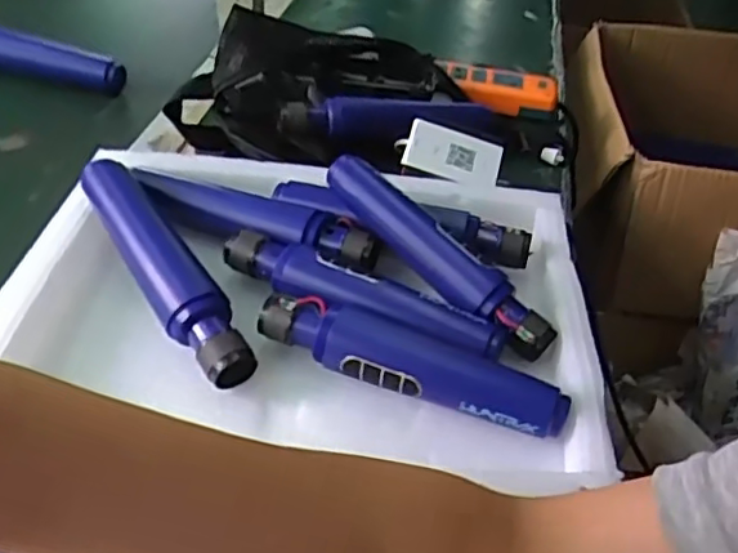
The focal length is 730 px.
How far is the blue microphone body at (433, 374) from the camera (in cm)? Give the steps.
Edge pixels: (259, 312), (568, 415)
True span ≈ 19.3 cm
Apparent span = sqrt((568 - 259)^2 + (415 - 312)^2) = 326 px
Distance = focal length * true span / apparent span = 730 * 19.3 / 326 = 43.2 cm
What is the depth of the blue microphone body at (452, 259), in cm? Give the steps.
Edge pixels: (329, 169), (548, 346)
True span ≈ 18.8 cm
Apparent span = sqrt((548 - 329)^2 + (346 - 169)^2) = 282 px
Distance = focal length * true span / apparent span = 730 * 18.8 / 282 = 48.7 cm
